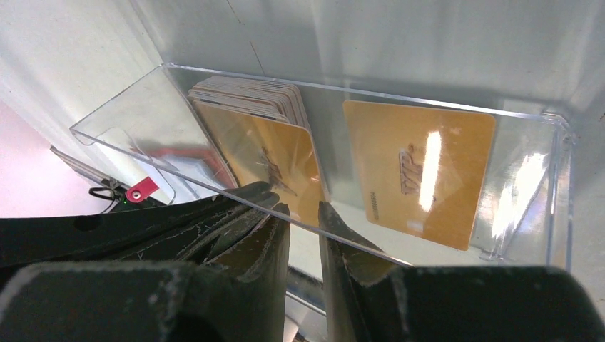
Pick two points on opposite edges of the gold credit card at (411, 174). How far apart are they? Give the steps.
Real size ≈ 5.5 cm
Edges: (357, 169), (482, 182)
Size in the image = sqrt((482 - 357)^2 + (182 - 169)^2) = 126 px
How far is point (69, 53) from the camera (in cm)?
23.9
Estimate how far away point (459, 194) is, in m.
0.126
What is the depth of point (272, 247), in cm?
9.0
